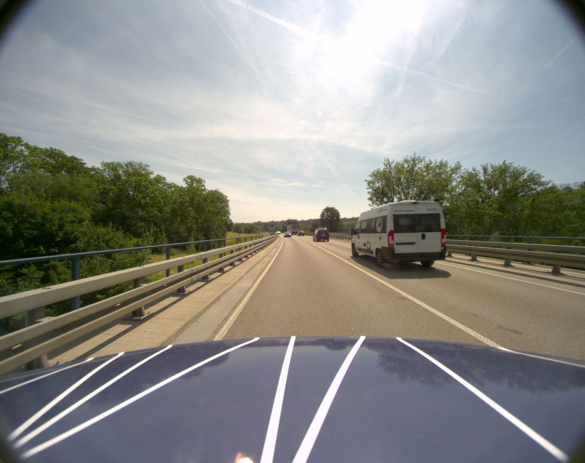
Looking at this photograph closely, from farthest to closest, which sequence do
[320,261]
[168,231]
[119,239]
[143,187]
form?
[168,231], [143,187], [119,239], [320,261]

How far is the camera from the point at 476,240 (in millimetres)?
5670

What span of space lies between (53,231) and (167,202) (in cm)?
3681

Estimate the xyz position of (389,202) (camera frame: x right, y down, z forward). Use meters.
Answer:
(19.43, -6.28, 41.81)

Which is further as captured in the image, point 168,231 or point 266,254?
point 168,231

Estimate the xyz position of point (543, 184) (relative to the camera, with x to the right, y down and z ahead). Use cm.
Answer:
(6139, -1214, 5049)

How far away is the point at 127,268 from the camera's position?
19.1 metres

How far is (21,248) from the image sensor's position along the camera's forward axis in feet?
54.1

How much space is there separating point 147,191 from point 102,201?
1591 centimetres

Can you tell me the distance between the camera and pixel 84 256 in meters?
20.3

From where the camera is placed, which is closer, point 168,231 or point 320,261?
point 320,261

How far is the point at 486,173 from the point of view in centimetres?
5254

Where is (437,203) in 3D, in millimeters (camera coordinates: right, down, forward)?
(4024, -835, 5731)

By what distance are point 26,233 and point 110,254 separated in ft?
22.8

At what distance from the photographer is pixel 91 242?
20.1 meters

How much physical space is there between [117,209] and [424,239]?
66463 mm

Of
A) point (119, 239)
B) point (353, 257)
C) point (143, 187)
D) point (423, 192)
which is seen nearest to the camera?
point (353, 257)

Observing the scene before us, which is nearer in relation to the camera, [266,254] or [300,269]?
[300,269]

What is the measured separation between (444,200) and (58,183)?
55422 mm

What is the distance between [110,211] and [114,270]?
41762 millimetres

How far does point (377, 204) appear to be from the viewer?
42008mm

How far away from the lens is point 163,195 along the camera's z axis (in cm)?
5031

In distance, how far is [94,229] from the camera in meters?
20.7
